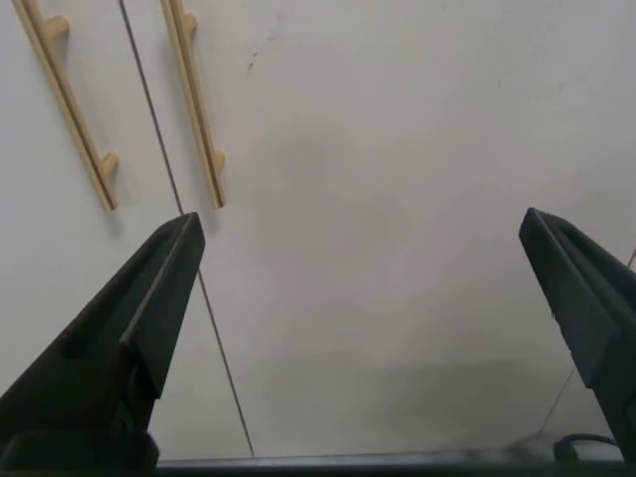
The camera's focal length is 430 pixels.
What's the z-distance of point column 573, row 408 from the camera?
Answer:
542 mm
Could you estimate how far the pale cabinet door located at column 412, row 198 is from the camera?
Answer:
333 mm
Determine the distance from point column 573, row 408 to the pale cabinet door located at column 412, row 198.
Answer:
422 mm
camera to point column 475, row 339 distance pls
Answer:
446 mm
How far away from the viewer does point column 190, row 24 sit?
Answer:
251 mm
Seen from the camera, which is farther off, point column 628, row 167 or point column 630, row 25?
Answer:
point column 628, row 167
